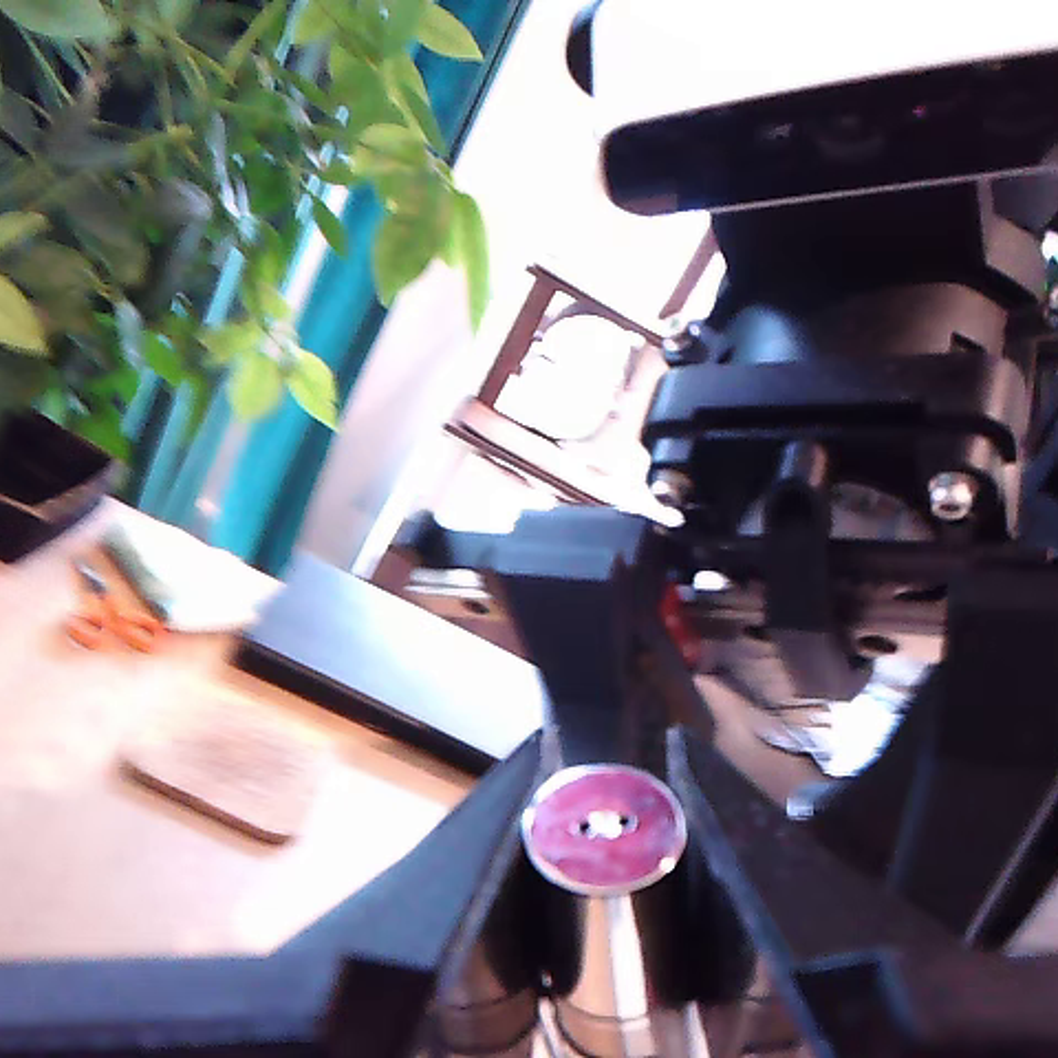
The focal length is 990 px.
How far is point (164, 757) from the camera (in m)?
0.522
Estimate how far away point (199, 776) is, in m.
0.523
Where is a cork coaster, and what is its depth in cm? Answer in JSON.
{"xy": [230, 759], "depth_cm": 54.7}
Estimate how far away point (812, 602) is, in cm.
17.0
